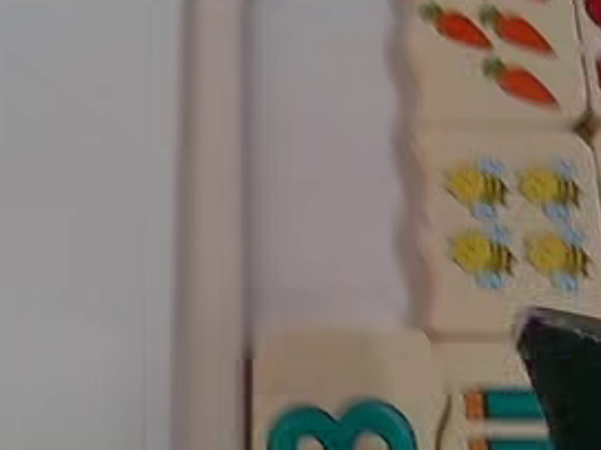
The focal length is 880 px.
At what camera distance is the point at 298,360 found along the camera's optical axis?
13.4cm

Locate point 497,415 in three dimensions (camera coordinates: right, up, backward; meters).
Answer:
(0.028, -0.028, -0.133)

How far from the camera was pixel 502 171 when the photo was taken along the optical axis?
14.9cm

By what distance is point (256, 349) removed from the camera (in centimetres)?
13.4

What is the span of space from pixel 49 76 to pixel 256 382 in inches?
2.60

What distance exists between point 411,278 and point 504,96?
37 millimetres

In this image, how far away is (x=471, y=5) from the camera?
0.531ft

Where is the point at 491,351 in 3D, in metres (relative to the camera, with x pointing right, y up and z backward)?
(0.028, -0.019, -0.136)

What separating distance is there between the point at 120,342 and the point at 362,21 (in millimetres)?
72

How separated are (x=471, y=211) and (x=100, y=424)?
67 millimetres

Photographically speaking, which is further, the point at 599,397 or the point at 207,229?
the point at 207,229

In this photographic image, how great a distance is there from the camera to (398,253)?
14.3 centimetres

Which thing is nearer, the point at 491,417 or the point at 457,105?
the point at 491,417

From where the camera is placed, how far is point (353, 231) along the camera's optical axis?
0.144m

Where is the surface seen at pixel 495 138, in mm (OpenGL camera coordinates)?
(31, 14, -151)

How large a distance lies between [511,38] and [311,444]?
79 millimetres

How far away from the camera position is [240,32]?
0.158 meters

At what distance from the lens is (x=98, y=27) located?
157 mm

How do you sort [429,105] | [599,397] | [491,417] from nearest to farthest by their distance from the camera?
[599,397] < [491,417] < [429,105]

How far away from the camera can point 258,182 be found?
0.482ft

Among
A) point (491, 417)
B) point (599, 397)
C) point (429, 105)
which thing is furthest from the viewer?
point (429, 105)

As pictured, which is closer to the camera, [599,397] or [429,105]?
[599,397]
